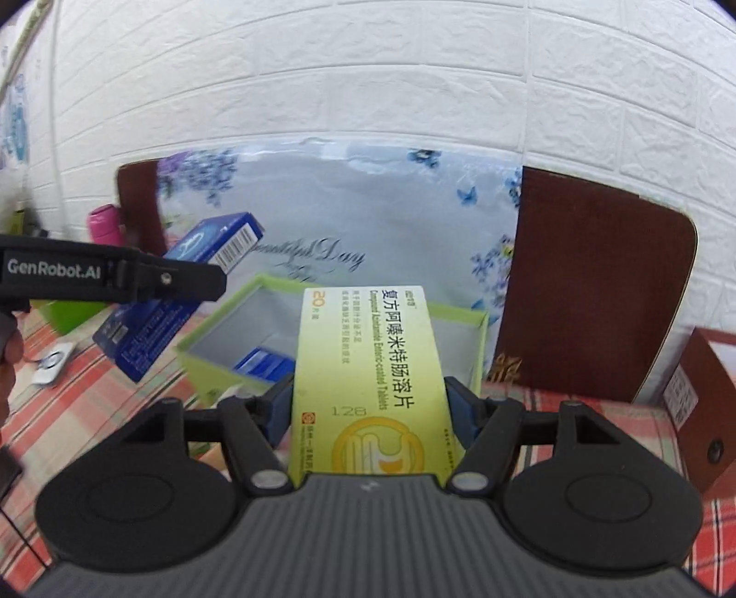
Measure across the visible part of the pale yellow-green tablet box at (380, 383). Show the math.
Physical span ≈ 5.9 cm
Endpoints: (294, 384), (444, 383)
Apparent span = sqrt((444 - 294)^2 + (384 - 383)^2) = 150 px
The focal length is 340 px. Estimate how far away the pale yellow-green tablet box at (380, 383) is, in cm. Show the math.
Depth = focal length * physical span / apparent span = 340 * 5.9 / 150 = 13.4 cm
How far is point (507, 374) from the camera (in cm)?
37.5
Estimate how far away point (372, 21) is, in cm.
26.5
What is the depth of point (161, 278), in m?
0.106
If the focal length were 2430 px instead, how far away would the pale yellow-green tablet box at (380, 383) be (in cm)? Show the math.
Depth = focal length * physical span / apparent span = 2430 * 5.9 / 150 = 95.6 cm
